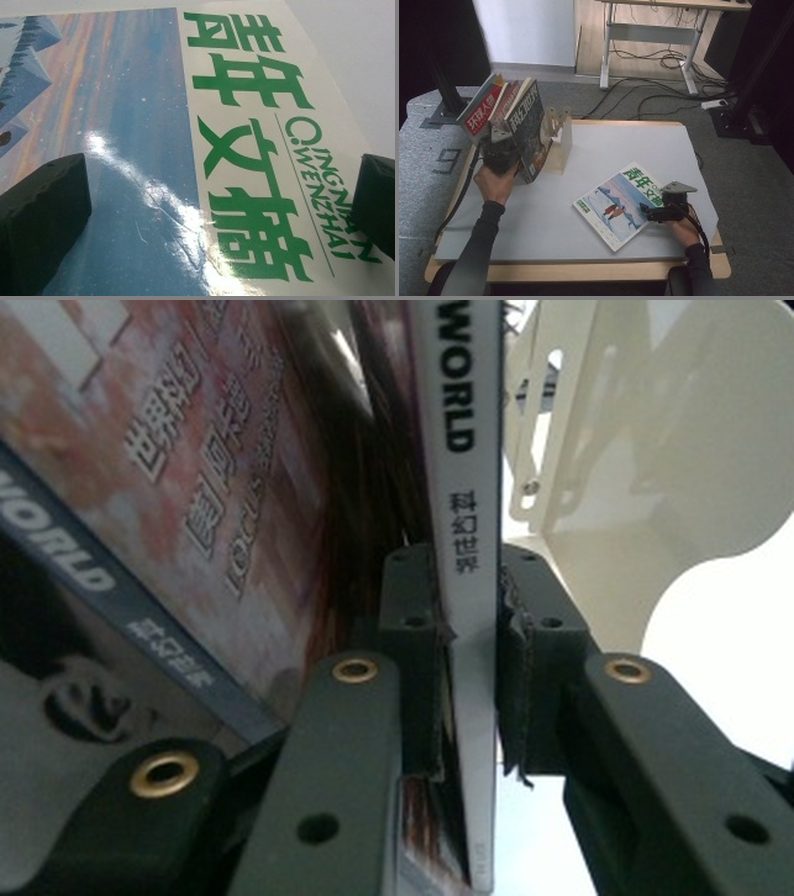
the camera and the cream book stand located at 668,460 less than 0.4m apart? Yes or no?
=> Yes
Kindly provide the distance between point 784,683 and the cream book stand located at 668,460.
=> The cream book stand located at 668,460 lies at a distance from point 784,683 of about 0.15m.
Could you estimate how much farther point 591,492 is from the camera than point 9,864?
=> The depth of point 591,492 exceeds that of point 9,864 by 0.17m.
